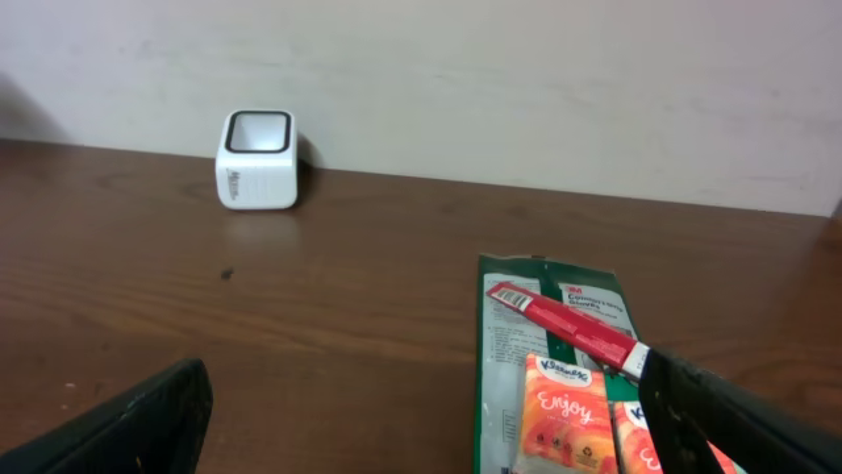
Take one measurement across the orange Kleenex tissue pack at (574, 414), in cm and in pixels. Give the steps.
Actual size ~ 5.0 cm
Opposite edges: (522, 414), (609, 414)
Size in the image = 609 - 522 = 87 px
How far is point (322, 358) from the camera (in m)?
0.318
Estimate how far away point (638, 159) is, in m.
0.584
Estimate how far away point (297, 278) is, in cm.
39.7
